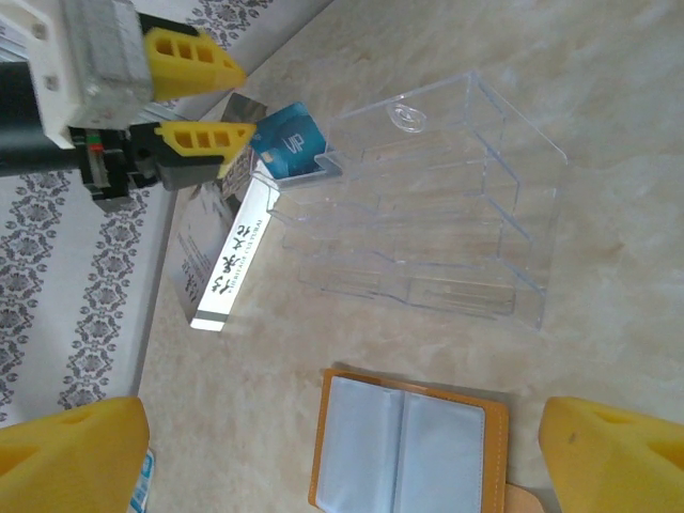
Question: What's the z-distance of the spot at column 667, row 197 from the camera?
Answer: ~198 millimetres

Question: Quick one: the spot at column 177, row 269 or the spot at column 297, row 146, which is farther out from the camera?
Answer: the spot at column 177, row 269

Question: How far is it from the spot at column 297, row 146 over to the spot at column 555, row 461?
Answer: ~248 millimetres

